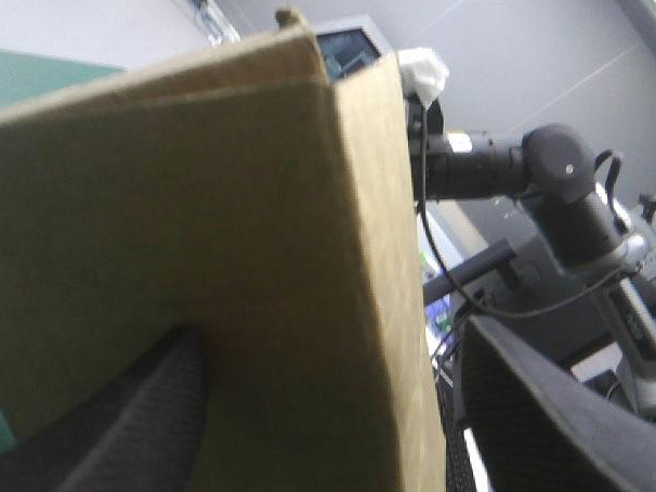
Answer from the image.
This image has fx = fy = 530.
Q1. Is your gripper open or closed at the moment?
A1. My gripper is open, with its two fingers spread apart around the cardboard.

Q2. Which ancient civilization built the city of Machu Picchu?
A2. Machu Picchu was built by the Inca civilization.

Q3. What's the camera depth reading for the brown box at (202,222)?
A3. 0.106 meters

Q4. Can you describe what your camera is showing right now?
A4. A brown cardboard box fills much of the view, close to the camera and a little blurry, with dark gripper fingers near the bottom. Behind it on the right is a dark robotic arm with a cable hanging from it. There is a patch of green at the left and a grey surface in the background.

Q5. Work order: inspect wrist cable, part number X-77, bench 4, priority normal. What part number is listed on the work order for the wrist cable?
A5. The part number listed is X-77.

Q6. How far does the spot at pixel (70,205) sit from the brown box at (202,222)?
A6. 0.030 meters

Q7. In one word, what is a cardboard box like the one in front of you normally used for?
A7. Storage

